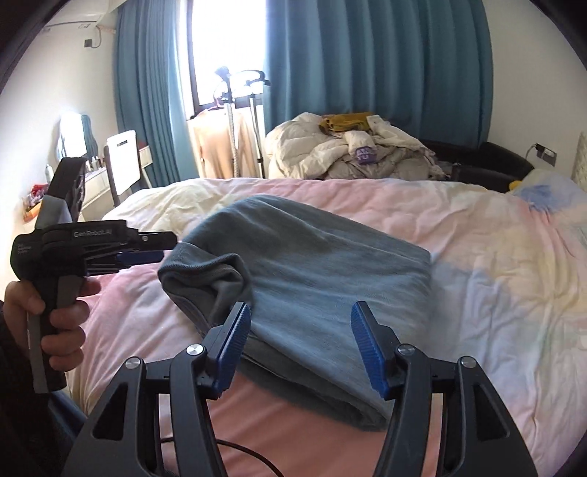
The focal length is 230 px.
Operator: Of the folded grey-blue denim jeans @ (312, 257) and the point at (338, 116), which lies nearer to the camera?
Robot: folded grey-blue denim jeans @ (312, 257)
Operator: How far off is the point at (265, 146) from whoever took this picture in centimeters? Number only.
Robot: 118.5
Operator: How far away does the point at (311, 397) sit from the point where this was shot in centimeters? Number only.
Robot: 19.5
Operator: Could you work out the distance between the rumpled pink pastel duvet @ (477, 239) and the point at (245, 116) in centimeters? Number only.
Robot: 140.4
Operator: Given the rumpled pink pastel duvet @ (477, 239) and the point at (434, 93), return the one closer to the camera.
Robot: rumpled pink pastel duvet @ (477, 239)
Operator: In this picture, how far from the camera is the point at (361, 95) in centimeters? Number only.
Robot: 118.6
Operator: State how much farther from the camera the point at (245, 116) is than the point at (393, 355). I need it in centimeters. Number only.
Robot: 117.7
